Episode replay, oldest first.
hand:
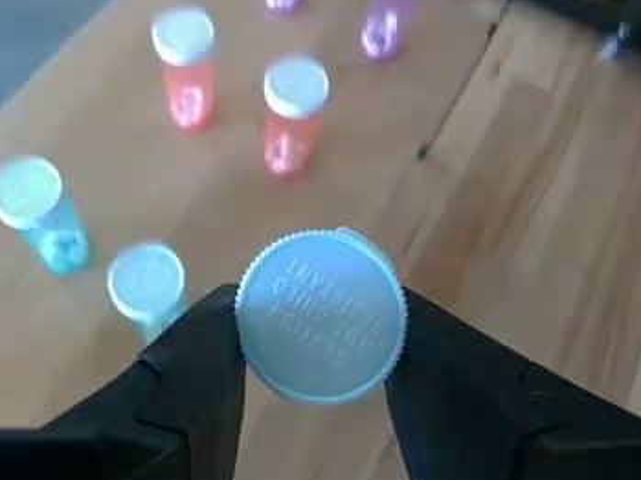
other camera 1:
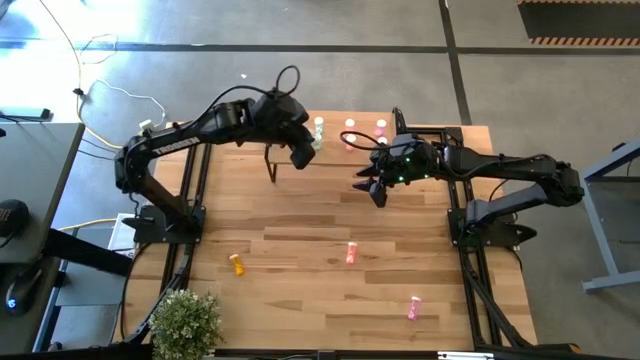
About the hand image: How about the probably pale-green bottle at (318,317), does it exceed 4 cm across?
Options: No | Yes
No
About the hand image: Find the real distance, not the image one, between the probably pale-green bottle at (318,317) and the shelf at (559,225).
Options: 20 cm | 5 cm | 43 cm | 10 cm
43 cm
